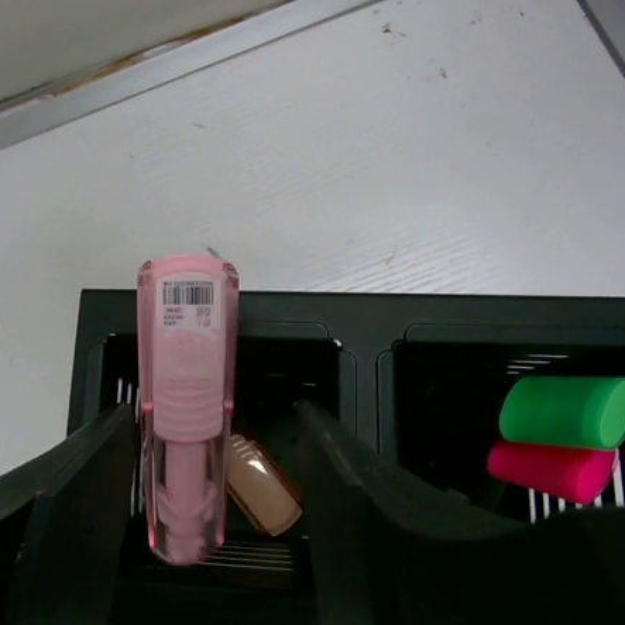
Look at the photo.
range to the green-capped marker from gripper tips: 112 mm
